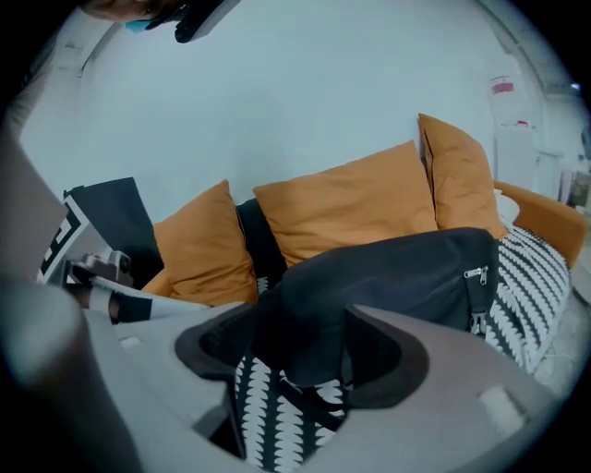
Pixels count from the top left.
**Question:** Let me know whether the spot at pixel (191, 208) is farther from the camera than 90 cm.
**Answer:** No.

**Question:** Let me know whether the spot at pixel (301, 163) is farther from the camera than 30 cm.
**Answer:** Yes.

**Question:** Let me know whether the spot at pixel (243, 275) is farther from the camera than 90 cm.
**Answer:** No.

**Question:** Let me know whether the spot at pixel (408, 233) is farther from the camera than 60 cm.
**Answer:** No.

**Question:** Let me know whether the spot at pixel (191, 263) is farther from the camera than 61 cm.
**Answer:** No.

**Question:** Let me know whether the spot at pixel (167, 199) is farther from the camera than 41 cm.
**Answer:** Yes.

